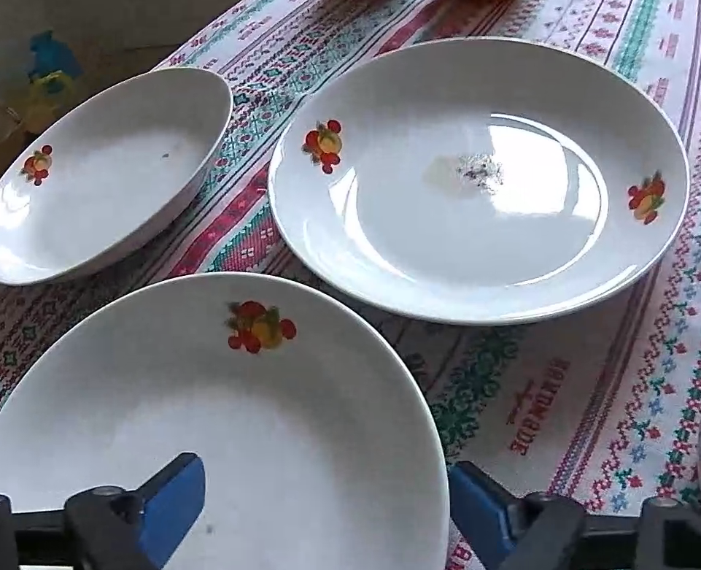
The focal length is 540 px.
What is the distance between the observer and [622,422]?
169 mm

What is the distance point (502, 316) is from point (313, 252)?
72 millimetres

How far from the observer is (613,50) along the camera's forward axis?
11.90 inches

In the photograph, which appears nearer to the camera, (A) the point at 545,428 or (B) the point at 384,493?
(B) the point at 384,493

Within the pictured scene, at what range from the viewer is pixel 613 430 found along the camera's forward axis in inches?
6.60

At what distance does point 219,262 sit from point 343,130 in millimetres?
90

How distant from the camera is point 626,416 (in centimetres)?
17.0

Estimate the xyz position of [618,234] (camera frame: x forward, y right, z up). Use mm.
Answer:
(206, 111, 23)

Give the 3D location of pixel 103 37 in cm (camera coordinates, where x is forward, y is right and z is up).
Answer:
(164.3, -85.1, 89.9)

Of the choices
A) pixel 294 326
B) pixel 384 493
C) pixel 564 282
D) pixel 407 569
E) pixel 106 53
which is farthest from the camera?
pixel 106 53

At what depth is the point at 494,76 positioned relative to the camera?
0.269m

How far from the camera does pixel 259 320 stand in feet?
0.586

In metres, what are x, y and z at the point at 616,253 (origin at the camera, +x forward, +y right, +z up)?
(0.195, 0.104, 0.014)

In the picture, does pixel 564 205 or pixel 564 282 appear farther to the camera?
pixel 564 205

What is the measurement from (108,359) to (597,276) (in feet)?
0.604

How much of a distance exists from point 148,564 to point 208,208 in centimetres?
23.7

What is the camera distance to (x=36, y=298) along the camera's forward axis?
0.910 feet

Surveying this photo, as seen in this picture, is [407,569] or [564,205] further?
[564,205]

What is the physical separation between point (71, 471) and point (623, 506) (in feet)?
0.638

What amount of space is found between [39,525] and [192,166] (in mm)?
256

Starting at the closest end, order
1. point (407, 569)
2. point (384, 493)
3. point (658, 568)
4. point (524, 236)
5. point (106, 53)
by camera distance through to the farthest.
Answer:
point (658, 568)
point (407, 569)
point (384, 493)
point (524, 236)
point (106, 53)

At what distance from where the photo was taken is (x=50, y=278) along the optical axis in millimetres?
241

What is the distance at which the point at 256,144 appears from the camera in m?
0.308
